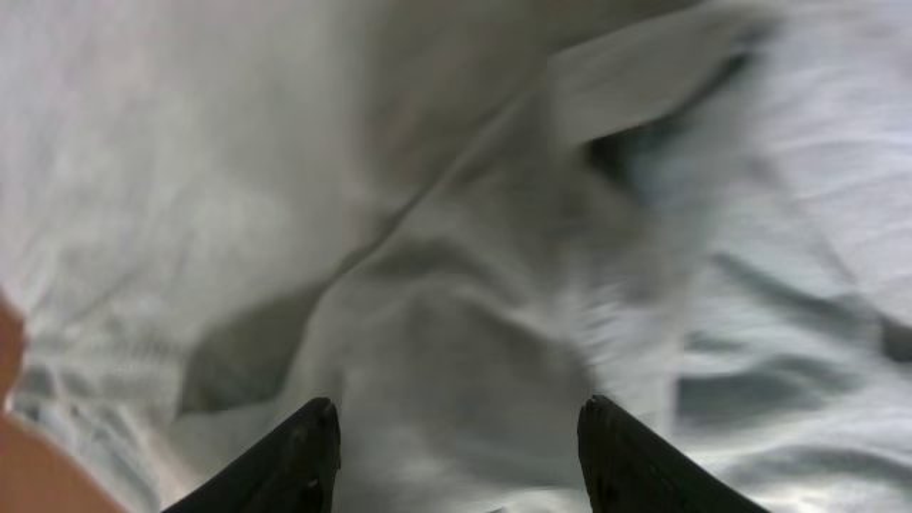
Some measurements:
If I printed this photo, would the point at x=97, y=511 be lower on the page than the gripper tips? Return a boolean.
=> True
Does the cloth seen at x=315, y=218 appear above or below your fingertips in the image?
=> Above
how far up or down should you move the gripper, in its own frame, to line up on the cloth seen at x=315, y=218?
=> 2.2 centimetres up
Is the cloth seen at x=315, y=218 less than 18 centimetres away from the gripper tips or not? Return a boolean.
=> True
